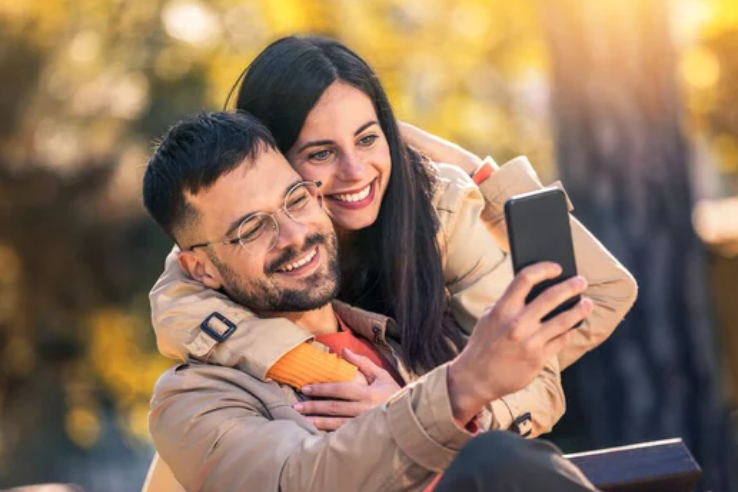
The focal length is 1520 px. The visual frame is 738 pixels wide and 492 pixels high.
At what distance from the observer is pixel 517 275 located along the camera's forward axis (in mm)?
2924

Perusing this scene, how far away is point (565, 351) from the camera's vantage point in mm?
4144

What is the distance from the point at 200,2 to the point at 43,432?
422 cm

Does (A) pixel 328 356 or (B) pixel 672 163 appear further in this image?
(B) pixel 672 163

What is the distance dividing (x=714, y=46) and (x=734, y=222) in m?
1.63

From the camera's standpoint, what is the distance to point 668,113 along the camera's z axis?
268 inches

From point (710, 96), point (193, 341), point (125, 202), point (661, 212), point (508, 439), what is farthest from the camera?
point (710, 96)

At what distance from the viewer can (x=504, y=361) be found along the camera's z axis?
2.88 m

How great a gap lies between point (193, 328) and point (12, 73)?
624 cm

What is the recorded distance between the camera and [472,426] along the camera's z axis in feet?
10.1

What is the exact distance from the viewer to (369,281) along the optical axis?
413 cm

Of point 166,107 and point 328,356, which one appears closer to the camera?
point 328,356

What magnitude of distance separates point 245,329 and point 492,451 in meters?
0.86

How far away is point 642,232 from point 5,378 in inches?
191

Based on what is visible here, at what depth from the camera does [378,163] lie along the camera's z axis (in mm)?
3976

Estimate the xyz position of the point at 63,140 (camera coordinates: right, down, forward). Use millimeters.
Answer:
(-1907, -657, 9499)

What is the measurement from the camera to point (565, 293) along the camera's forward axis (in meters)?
2.89

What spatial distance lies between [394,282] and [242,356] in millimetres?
637

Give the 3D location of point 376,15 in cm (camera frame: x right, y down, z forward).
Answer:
(7, -209, 1376)

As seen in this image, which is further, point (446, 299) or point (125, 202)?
point (125, 202)

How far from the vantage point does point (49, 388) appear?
10082mm

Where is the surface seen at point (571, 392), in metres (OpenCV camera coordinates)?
(1.05, 0.76, 7.86)

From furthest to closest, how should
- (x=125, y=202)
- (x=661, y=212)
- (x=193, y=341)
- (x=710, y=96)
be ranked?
(x=710, y=96) > (x=125, y=202) > (x=661, y=212) > (x=193, y=341)
